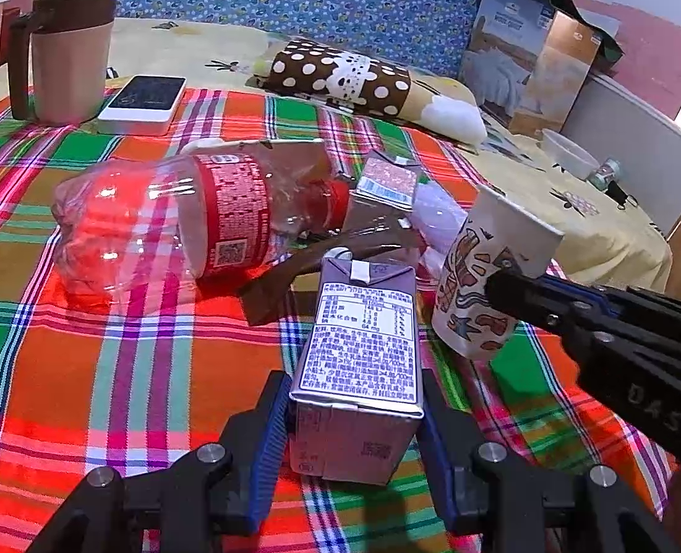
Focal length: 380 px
**Question:** Depth of the point at (360, 221) from the viewer? In millimetres, please. Roughly is fine. Answer in JSON.
**Answer:** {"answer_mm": 180}

**Question:** Which one is closer up, the point at (352, 458) or the point at (380, 80)? Answer in JSON.
**Answer:** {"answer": "point at (352, 458)"}

**Question:** Compute the norm of the vector from the point at (361, 338) to the point at (380, 80). In millimetres, please. Roughly is fine. Answer in JSON.
**Answer:** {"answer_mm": 633}

**Question:** The point at (459, 64) — depth? In millimetres, please. Roughly is fine. Answer in JSON.
**Answer:** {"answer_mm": 1225}

**Question:** From this vantage point, how far off is the point at (498, 88)? In millimetres, please. Roughly is fine. Answer in JSON.
**Answer:** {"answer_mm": 1051}

**Question:** How far away from the viewer does the point at (175, 177) sit? In millimetres, please. Roughly is fine. Answer in JSON.
**Answer:** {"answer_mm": 145}

**Question:** Give me the range from the camera to the point at (361, 338). In millimetres, please. Roughly is fine. Answer in JSON.
**Answer:** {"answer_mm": 115}

